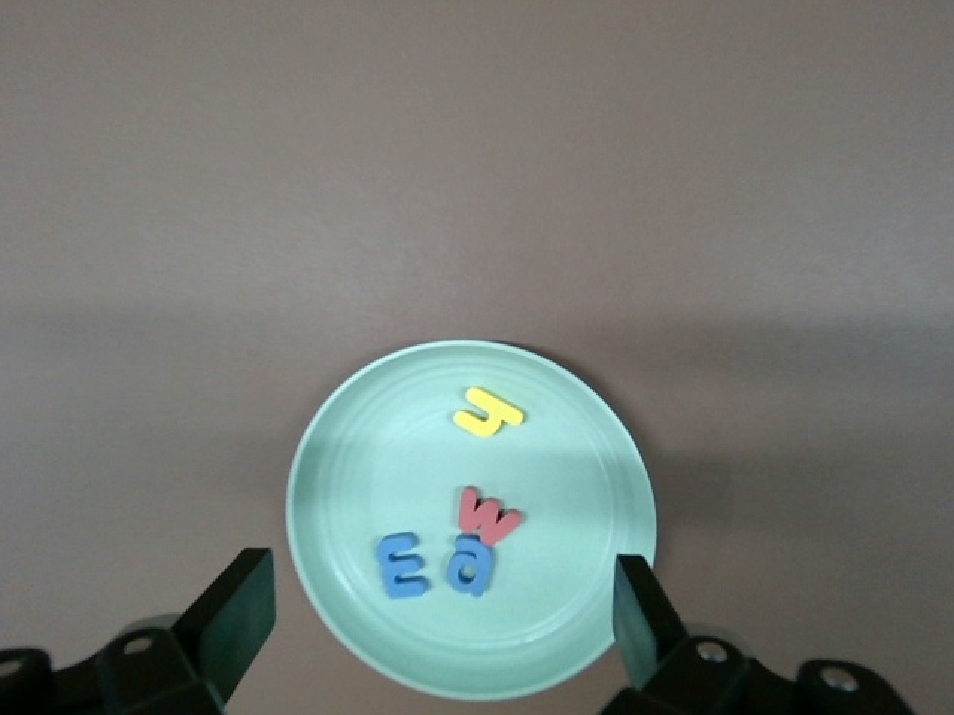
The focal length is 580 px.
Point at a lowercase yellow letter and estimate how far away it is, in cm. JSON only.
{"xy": [491, 413], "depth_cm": 31.7}
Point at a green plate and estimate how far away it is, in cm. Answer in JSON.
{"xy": [321, 449], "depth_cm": 32.4}
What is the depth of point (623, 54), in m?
0.298
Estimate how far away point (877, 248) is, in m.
0.291
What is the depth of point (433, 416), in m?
0.326
